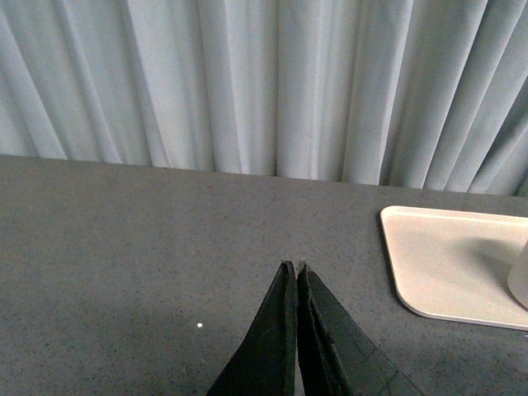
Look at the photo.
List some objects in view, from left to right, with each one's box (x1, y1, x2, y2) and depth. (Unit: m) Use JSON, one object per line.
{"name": "gray curtain", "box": [0, 0, 528, 196], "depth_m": 0.529}
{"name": "beige tray", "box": [381, 206, 528, 330], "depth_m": 0.448}
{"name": "white cup", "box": [507, 242, 528, 309], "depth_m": 0.393}

